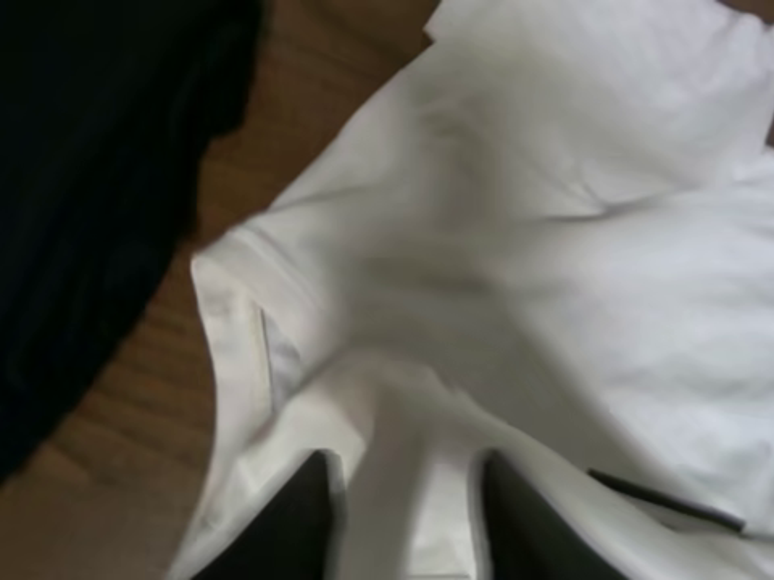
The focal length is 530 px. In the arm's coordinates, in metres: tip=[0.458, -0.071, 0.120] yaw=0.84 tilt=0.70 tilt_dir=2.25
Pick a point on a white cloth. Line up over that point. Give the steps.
White cloth: at (549, 231)
Where the gripper would land: (364, 442)
Error right in the picture ~ 0.084 m
Error up in the picture ~ 0.095 m
Picture right, in the arm's axes = (cos(yaw), sin(yaw)) = (cos(0.84), sin(0.84)) = (0.667, 0.745)
Picture up, in the arm's axes = (-sin(yaw), cos(yaw)) = (-0.745, 0.667)
Move = error right * picture right + error up * picture up = 0.084 * (0.667, 0.745) + 0.095 * (-0.745, 0.667) = (-0.015, 0.126) m
New position = tip + move = (0.458, -0.071) + (-0.015, 0.126) = (0.443, 0.055) m
Distance to move = sqrt((-0.015)**2 + 0.126**2) = 0.127 m
Lined up already (within 0.02 m)? 0.127 >= 0.02, so no
